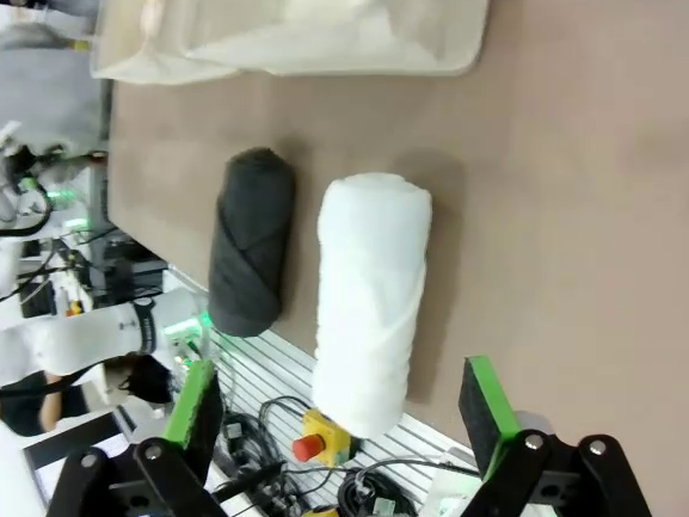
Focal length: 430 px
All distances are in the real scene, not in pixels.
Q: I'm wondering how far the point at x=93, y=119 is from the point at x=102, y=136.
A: 68 mm
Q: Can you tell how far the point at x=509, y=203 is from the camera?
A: 310 mm
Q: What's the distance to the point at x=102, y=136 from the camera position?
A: 1302 mm
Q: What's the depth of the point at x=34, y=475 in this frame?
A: 877 mm
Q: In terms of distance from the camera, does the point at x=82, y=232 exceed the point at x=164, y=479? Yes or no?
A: yes
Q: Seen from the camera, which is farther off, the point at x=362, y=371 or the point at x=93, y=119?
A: the point at x=93, y=119
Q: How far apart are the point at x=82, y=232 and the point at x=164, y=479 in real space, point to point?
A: 1958 mm
